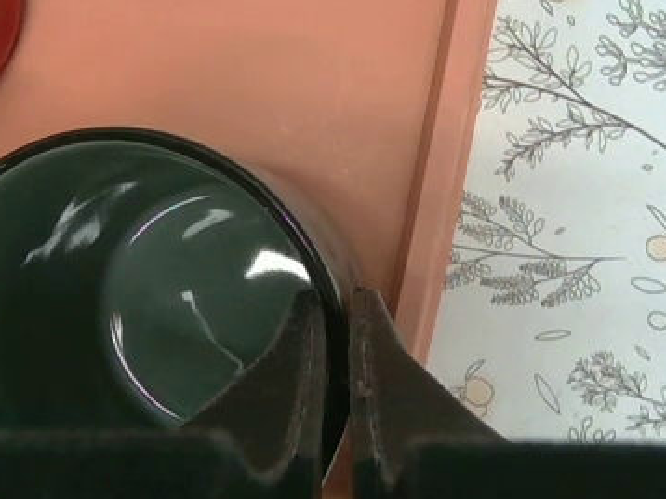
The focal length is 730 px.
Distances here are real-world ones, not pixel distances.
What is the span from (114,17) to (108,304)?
3.86 inches

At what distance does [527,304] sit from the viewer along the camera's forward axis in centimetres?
23.3

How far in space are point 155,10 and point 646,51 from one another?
0.157 m

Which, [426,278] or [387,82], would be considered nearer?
[426,278]

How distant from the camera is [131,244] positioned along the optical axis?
0.190 meters

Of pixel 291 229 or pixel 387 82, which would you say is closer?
pixel 291 229

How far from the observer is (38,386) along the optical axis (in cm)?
17.5

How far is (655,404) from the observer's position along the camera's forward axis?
0.750 feet

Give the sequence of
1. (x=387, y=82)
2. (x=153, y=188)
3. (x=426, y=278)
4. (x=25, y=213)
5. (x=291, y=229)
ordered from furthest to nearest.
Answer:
(x=387, y=82) > (x=426, y=278) > (x=153, y=188) > (x=25, y=213) > (x=291, y=229)

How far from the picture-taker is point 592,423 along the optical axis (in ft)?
0.758

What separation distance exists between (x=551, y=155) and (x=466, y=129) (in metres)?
0.041

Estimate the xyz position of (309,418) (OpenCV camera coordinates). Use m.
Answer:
(-0.003, 0.019, 0.086)

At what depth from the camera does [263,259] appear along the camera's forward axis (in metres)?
0.196

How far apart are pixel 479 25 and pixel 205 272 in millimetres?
101

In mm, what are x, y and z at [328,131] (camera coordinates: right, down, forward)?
(-1, -36, 224)

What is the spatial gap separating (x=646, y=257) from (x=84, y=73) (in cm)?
18.8

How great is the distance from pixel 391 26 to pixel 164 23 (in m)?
0.072

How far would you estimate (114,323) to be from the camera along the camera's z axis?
193 mm

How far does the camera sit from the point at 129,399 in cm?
19.7

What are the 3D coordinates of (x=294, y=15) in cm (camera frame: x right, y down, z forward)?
(-1.2, -7.3, 22.4)

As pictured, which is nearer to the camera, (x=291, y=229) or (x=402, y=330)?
(x=291, y=229)

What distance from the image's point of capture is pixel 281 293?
0.198 m

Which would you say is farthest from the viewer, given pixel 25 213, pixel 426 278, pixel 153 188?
pixel 426 278
